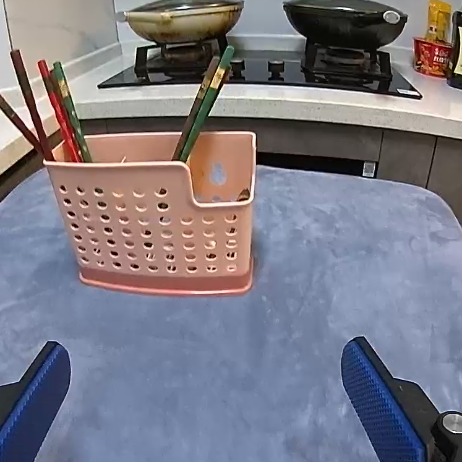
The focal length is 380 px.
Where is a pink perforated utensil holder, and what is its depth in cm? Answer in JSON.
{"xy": [151, 223], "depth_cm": 33.2}
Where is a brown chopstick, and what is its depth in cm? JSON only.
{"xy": [17, 59], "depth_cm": 25.5}
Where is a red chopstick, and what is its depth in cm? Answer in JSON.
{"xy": [72, 148], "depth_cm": 34.8}
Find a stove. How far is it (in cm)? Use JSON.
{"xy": [323, 67], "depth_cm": 86.0}
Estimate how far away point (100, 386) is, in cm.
30.0
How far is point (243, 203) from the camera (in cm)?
31.5
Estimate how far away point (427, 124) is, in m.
0.634
